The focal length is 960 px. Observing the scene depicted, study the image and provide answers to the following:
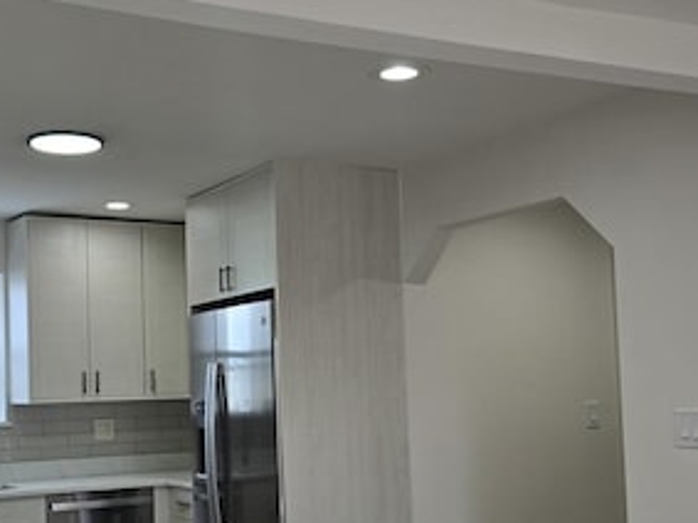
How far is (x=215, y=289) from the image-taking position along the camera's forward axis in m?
4.60

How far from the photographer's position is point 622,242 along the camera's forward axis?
12.0ft

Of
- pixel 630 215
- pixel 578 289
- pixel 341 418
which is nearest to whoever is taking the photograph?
pixel 630 215

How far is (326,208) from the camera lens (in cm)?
439

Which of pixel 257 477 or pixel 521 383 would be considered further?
pixel 521 383

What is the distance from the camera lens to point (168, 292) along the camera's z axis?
5.36 m

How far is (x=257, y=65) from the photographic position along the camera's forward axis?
2.96m

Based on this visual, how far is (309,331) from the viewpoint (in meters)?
4.25

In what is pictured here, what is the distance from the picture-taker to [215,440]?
4.38m

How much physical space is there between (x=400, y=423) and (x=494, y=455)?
1.81 feet

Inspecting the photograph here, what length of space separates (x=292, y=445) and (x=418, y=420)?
0.72 m

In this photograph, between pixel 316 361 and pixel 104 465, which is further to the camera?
pixel 104 465

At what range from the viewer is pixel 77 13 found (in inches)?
95.6

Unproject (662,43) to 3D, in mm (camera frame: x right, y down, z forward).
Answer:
(789, -553, 2746)

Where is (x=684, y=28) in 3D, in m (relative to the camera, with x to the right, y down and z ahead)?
(0.86, -0.60, 2.80)

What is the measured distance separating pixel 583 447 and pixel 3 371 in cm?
310

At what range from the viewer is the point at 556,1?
8.25 ft

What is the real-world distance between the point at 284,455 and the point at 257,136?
133 cm

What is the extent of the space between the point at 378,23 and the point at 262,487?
2.49 meters

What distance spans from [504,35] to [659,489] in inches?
71.2

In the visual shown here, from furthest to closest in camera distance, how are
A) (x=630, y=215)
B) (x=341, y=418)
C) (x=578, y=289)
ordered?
(x=578, y=289) → (x=341, y=418) → (x=630, y=215)

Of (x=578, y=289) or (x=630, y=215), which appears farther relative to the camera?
(x=578, y=289)

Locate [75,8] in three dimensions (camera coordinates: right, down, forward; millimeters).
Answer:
(-684, -631, 2396)
